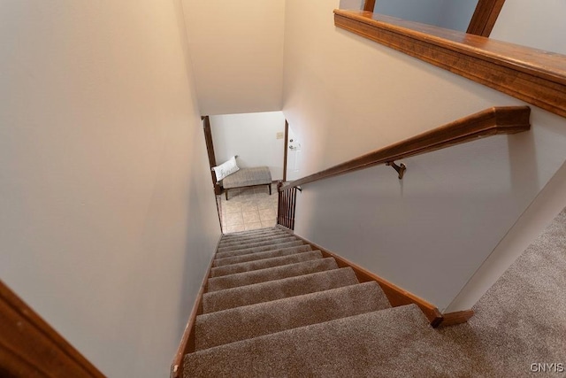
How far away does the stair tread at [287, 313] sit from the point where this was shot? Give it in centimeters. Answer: 151.3 centimeters.
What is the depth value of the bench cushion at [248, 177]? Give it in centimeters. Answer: 463.8 centimeters.
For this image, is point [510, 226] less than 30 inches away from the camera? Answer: No.
